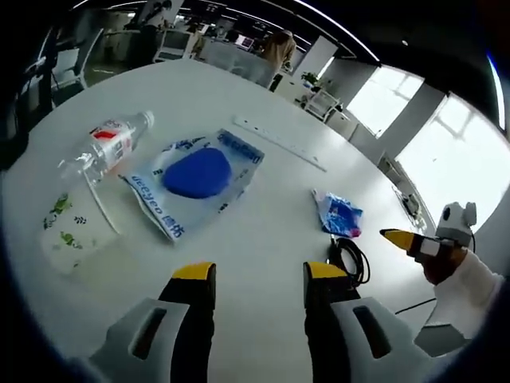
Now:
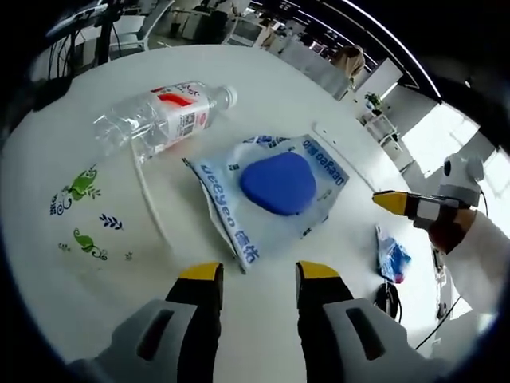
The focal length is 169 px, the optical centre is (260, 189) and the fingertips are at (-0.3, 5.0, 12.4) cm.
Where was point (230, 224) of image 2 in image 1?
[158, 212]
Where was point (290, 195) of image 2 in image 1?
[207, 182]
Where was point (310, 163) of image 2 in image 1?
[224, 152]
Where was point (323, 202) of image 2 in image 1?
[239, 180]
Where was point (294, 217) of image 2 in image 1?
[212, 197]
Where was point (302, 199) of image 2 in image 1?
[218, 182]
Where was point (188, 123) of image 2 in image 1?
[118, 149]
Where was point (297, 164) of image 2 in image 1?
[212, 156]
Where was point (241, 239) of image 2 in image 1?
[168, 221]
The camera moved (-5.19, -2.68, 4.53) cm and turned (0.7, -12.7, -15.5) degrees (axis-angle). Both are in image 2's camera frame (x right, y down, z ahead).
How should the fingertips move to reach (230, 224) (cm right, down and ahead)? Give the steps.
Same point in image 1: (158, 212)
Lens distortion: too large to triangulate
Depth by eye ≈ 12.8 cm
Right of the camera ≈ -2.3 cm
Down from the camera ≈ 2.8 cm
Offset = (right, down, depth) - fingertips = (-2.3, 2.8, 12.8) - (-0.3, 5.0, 12.4) = (-2.0, -2.2, 0.4) cm
Between the fingers? no
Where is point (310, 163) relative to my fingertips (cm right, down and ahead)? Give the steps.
Same point in image 1: (224, 152)
Lens distortion: small
Corrected for the turn = (224, 152) rotated by (-0.7, 12.7, 15.5) degrees = (272, 152)
Parallax in x = 272 - 310 = -38 px
Pixels from centre = 272 - 260 = 12 px
Depth = (focal length * move right - pixels from centre * move ahead) / parallax = (169 * (-5.19) - 12 * 4.53) / (-38) = (-877.11 - 54.36) / (-38) = -931.47 / (-38) = 24.5 cm
Right of the camera ≈ 7.6 cm
Down from the camera ≈ -3.8 cm
Offset = (right, down, depth) - fingertips = (7.6, -3.8, 24.5) - (-0.3, 5.0, 12.4) = (7.9, -8.8, 12.1) cm
Between the fingers? no
